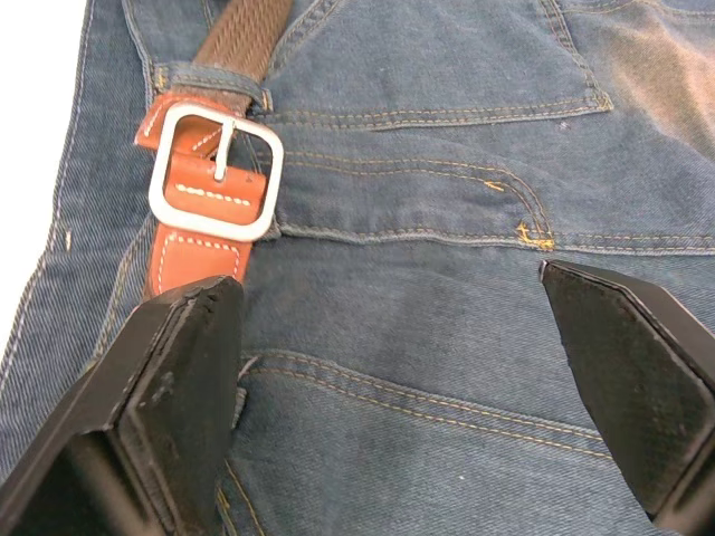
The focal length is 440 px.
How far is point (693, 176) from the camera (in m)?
0.234
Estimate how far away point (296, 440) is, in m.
0.146
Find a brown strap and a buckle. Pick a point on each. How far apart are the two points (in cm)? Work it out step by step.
Brown strap: pixel (190, 194), depth ≈ 12.9 cm
Buckle: pixel (168, 214), depth ≈ 12.5 cm
Difference in the image plane ≈ 0.8 cm
Depth difference = 12.9 − 12.5 = 0.4 cm
Total distance = √(difference in the image plane² + depth difference²) = √(0.8² + 0.4²) = 0.9 cm
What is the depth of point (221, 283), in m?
0.088
